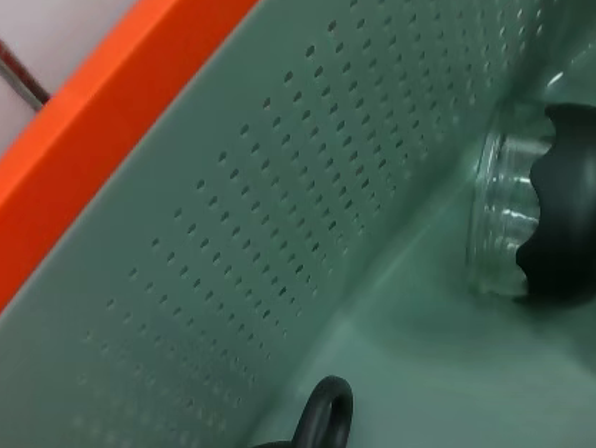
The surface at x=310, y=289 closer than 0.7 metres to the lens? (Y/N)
Y
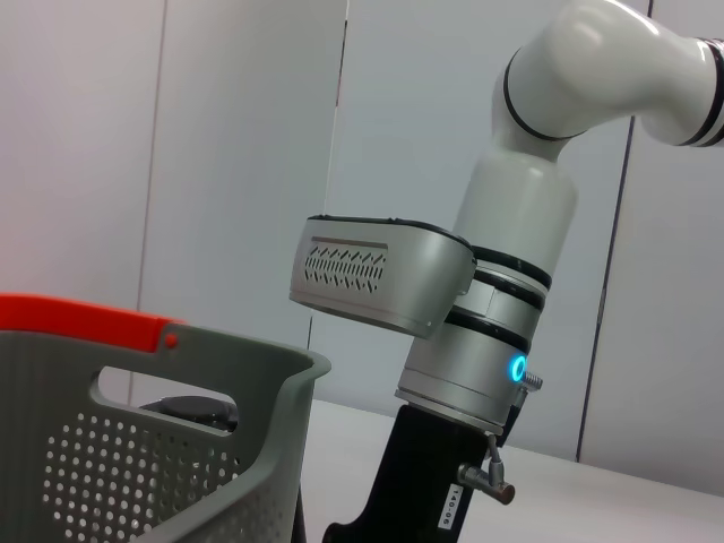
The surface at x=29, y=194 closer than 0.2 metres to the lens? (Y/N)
N
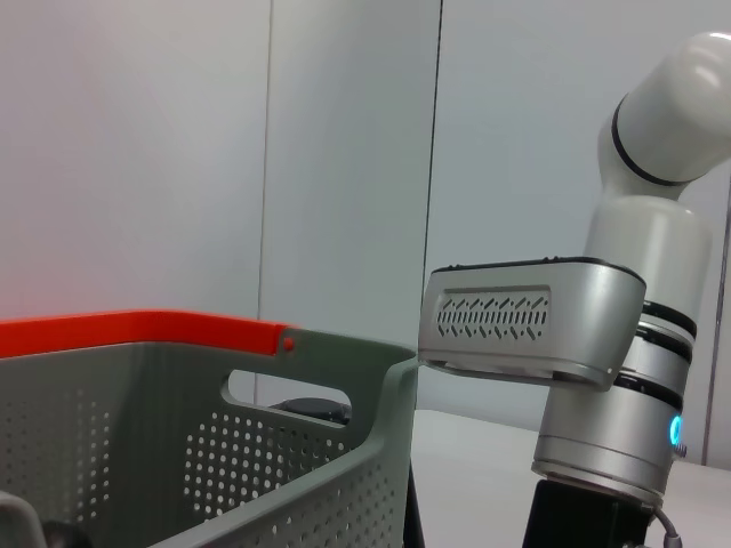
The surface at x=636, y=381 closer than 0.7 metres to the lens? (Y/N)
Y
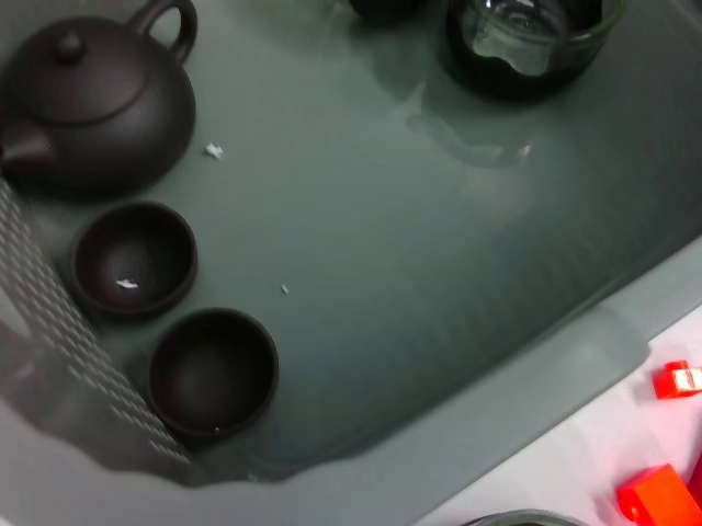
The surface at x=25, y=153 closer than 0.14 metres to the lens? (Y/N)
N
